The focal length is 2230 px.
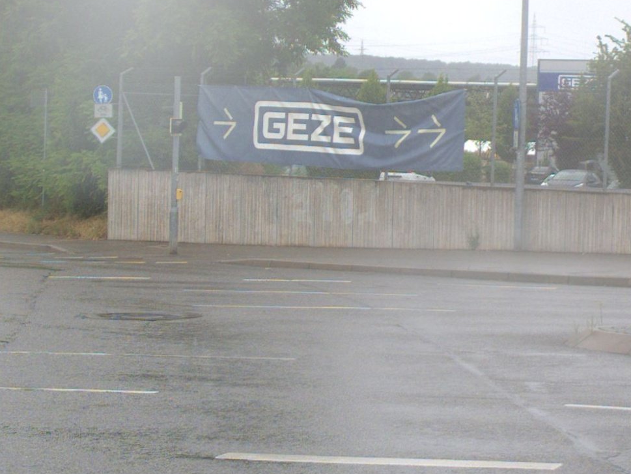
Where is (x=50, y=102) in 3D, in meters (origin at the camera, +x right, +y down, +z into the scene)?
(-7.21, -3.65, 60.75)

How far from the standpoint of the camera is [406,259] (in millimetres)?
36853

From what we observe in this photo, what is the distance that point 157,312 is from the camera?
2431 cm

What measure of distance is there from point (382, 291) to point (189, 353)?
416 inches

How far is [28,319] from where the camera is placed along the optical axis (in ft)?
74.6

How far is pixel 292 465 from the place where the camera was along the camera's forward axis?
11627 mm

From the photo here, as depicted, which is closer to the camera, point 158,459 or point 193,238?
point 158,459

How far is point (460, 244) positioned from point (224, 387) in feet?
83.5

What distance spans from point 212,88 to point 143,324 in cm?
2787

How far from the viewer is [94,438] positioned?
12.5 meters

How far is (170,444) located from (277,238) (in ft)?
104

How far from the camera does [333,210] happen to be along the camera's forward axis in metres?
43.0

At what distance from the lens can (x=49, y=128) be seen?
196ft

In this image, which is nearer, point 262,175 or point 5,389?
point 5,389

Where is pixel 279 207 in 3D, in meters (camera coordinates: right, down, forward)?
(-0.71, -0.59, 44.00)

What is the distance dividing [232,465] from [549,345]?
9.00 m

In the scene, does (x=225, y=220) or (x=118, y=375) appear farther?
(x=225, y=220)

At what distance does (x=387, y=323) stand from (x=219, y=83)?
2338 cm

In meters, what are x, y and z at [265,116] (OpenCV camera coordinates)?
(-1.00, -2.39, 44.42)

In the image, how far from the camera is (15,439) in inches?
497

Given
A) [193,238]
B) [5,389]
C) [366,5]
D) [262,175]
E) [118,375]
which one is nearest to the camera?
[5,389]

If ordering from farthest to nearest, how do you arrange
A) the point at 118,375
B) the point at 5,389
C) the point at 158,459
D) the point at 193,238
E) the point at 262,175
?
the point at 262,175
the point at 193,238
the point at 118,375
the point at 5,389
the point at 158,459

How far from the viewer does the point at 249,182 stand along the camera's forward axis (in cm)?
4452
